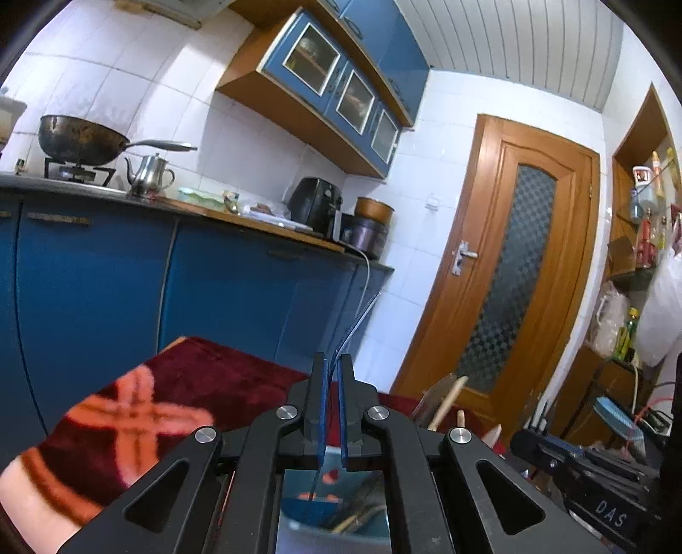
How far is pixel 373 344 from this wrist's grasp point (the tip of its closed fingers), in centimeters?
150.5

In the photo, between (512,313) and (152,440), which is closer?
(152,440)

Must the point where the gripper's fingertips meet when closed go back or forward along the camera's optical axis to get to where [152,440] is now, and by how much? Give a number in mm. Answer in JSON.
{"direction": "forward", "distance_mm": 41}

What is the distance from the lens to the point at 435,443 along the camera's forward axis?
6.6cm

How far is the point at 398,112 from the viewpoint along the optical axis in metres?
1.311

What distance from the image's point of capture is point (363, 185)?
1.646 meters

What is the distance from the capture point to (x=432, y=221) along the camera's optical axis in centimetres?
141.2

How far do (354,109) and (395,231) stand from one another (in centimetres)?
75.5

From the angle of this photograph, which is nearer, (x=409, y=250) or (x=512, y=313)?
(x=512, y=313)

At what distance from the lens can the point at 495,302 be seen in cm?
118.3

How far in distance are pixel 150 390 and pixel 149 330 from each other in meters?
0.364

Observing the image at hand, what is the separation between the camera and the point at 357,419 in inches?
3.05

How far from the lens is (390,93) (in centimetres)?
112.9

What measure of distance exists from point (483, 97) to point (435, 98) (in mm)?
346

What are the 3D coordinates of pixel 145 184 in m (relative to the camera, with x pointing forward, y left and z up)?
(0.676, 0.655, 0.368)

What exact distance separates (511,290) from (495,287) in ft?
0.304

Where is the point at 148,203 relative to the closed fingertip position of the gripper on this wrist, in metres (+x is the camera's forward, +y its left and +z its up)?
(0.276, 0.373, 0.212)

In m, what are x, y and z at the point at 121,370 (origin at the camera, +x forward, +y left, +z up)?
(0.459, 0.516, -0.189)

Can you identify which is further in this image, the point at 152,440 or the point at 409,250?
the point at 409,250

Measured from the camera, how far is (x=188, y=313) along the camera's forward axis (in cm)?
59.4

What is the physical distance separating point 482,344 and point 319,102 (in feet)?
4.558

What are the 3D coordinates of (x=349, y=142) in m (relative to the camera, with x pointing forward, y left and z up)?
(1.141, -0.070, 0.730)

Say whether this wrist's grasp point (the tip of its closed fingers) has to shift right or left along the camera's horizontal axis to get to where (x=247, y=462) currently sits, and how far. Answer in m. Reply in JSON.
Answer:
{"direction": "left", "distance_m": 0.023}

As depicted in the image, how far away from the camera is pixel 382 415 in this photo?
77 mm

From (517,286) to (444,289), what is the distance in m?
0.409

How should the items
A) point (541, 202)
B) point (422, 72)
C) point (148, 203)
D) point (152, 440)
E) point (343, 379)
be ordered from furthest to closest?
point (422, 72), point (541, 202), point (148, 203), point (152, 440), point (343, 379)

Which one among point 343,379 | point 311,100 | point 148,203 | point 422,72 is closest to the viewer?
point 343,379
